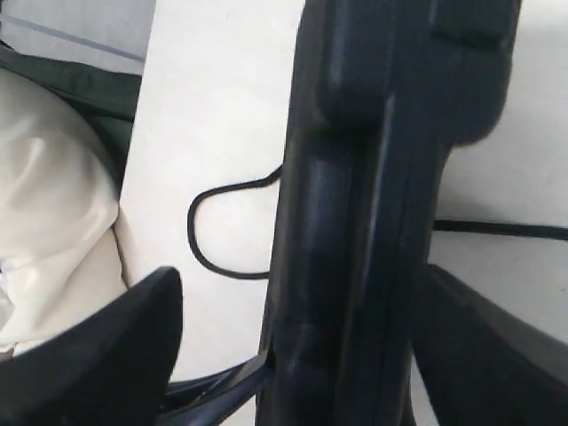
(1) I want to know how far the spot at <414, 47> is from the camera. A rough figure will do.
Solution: 4 inches
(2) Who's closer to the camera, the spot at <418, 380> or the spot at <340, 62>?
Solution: the spot at <340, 62>
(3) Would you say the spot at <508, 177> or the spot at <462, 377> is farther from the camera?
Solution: the spot at <508, 177>
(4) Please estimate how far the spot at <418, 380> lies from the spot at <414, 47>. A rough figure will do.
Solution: 10 inches
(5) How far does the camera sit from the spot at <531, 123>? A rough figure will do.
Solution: 10 inches
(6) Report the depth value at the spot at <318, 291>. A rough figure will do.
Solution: 5 inches
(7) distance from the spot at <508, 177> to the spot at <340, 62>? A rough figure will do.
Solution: 8 inches
